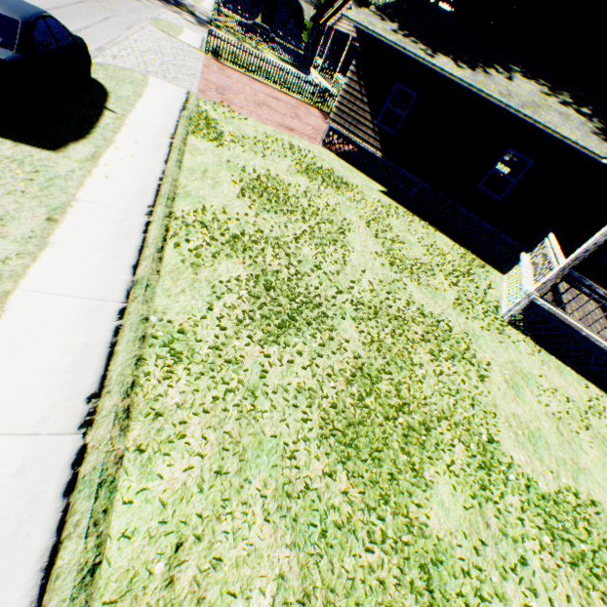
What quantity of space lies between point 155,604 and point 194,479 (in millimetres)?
934

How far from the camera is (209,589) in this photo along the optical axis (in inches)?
105

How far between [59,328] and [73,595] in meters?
2.56

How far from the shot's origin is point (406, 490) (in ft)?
13.3

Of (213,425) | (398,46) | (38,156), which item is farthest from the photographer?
(398,46)

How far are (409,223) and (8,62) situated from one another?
11.5 metres

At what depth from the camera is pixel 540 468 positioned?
214 inches

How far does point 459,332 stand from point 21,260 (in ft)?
27.6

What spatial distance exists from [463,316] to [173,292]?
7261mm

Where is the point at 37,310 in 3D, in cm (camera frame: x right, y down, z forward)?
(-313, 8, 365)

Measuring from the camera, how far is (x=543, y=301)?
8.58 metres

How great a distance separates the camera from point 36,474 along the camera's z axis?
2.65 m

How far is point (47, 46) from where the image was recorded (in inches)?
256

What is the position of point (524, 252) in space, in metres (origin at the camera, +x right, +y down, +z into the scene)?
(8.34, -1.94, 11.87)

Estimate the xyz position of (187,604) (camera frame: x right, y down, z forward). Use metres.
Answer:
(-0.95, 2.48, 2.55)

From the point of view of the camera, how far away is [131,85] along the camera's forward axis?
10.1m

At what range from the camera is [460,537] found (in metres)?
3.95

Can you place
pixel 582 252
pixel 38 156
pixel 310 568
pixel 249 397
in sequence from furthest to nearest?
pixel 582 252 > pixel 38 156 > pixel 249 397 > pixel 310 568

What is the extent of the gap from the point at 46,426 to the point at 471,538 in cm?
505

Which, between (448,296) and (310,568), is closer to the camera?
(310,568)

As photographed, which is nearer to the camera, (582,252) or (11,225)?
(11,225)

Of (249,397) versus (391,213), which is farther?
(391,213)

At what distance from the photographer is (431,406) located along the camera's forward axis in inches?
214
